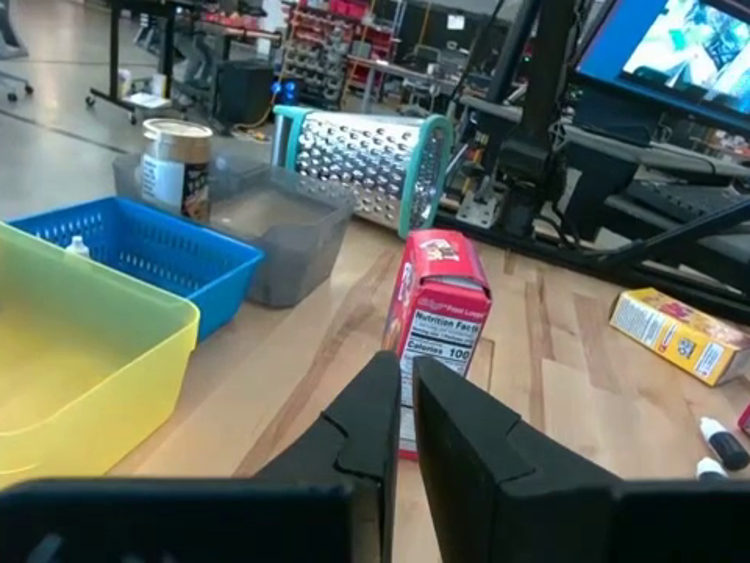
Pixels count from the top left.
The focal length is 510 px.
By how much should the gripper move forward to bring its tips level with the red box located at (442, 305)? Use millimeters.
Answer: The red box located at (442, 305): 154 mm.
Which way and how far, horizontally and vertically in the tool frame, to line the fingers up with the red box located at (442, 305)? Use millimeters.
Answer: Move 33 mm right and 47 mm down.
